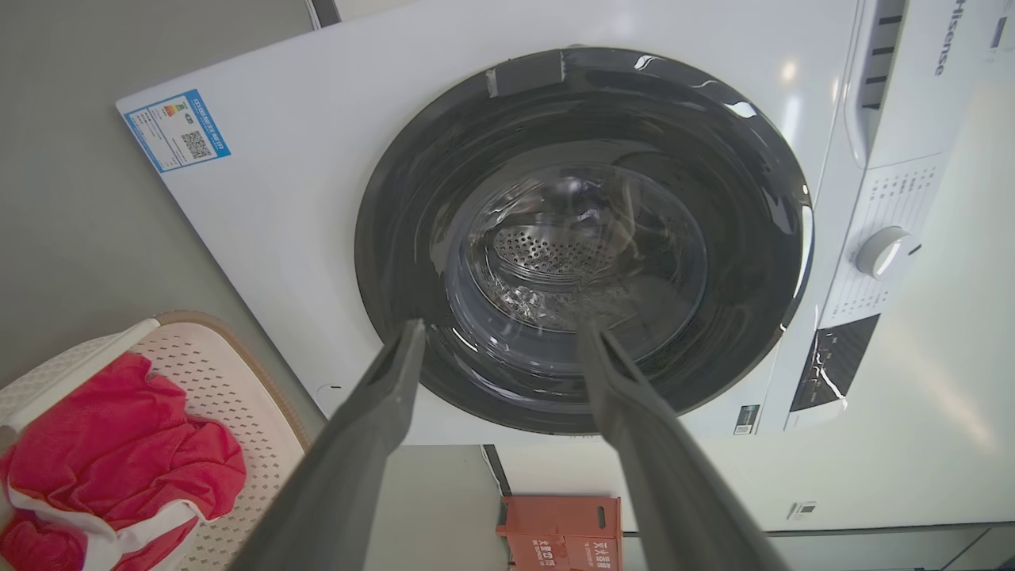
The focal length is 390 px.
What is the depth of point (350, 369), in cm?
60.4
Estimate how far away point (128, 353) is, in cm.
38.5
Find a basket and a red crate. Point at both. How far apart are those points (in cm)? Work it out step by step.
Basket: at (239, 373), depth ≈ 42.0 cm
Red crate: at (560, 527), depth ≈ 143.2 cm
Difference across the image ≈ 97.6 cm
Depth difference = 143.2 - 42.0 = 101.2 cm
Total distance = √(difference across the image² + depth difference²) = √(97.6² + 101.2²) = 140.6 cm
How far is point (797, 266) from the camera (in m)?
0.367
